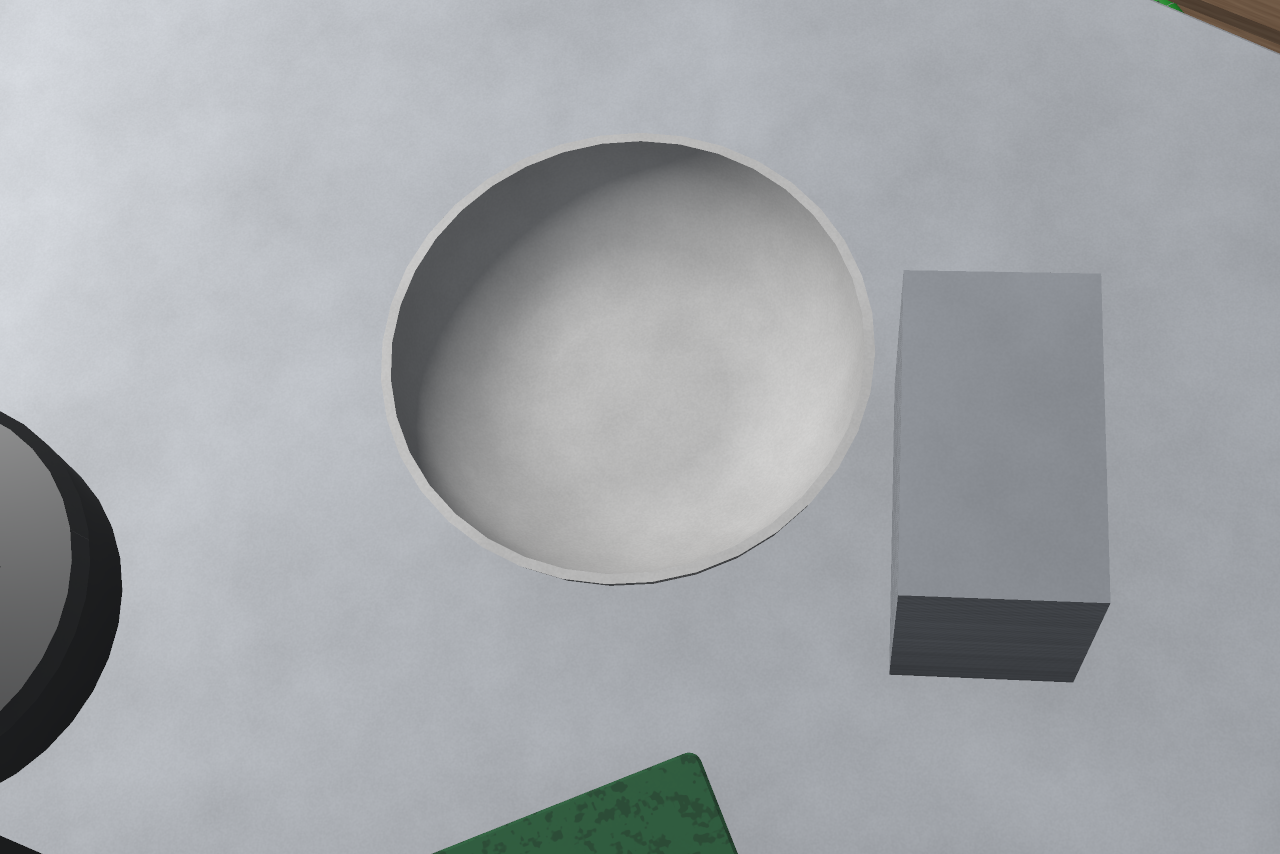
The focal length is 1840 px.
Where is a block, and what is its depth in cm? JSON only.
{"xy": [998, 476], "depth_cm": 47.8}
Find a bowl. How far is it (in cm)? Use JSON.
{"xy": [628, 359], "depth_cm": 58.3}
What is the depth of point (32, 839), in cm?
54.6
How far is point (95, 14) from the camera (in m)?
0.660
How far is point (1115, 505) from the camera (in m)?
0.553
